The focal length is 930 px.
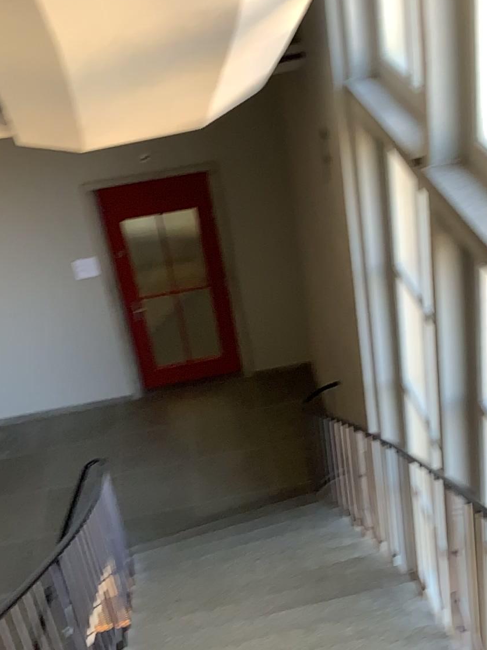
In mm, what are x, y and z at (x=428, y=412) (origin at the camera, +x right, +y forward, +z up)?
(950, 4702, -447)

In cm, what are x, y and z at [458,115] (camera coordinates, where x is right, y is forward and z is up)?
(88, 377, 86)

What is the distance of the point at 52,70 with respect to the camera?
4260 millimetres

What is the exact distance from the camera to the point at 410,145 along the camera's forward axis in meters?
4.43

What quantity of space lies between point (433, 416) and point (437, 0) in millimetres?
2001

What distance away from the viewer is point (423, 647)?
161 inches

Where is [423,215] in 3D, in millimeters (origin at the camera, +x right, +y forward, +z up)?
(847, 4313, 514)

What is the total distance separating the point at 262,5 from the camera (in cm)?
402

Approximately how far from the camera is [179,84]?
4811 millimetres

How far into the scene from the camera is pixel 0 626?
2921 mm

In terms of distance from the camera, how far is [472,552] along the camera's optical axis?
3.87 meters

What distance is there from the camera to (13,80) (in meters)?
4.42

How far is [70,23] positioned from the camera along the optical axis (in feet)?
11.9
